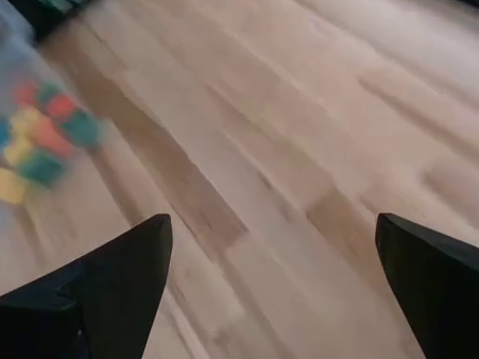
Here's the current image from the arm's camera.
Measuring the gap starting at the yellow block at (3, 185) and ending at the gripper, which direction would the ruler point, from the camera's view, right or left?
[A] left
[B] right
B

Were the yellow block at (3, 185) moved across to the gripper's other side, would it appear right of the gripper in the image?
[A] yes
[B] no
A

